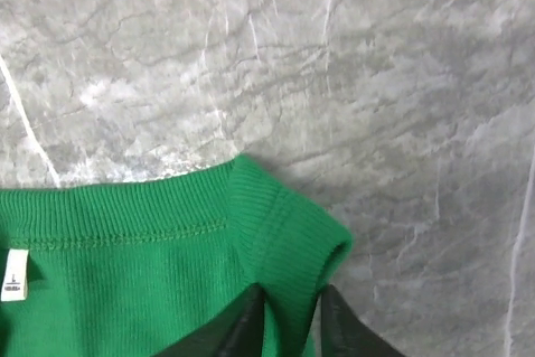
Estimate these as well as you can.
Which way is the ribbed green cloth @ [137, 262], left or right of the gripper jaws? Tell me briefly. It's left for the ribbed green cloth.
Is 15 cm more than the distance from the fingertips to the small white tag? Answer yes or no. Yes.
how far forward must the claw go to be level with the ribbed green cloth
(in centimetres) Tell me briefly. Around 1.6 cm forward.
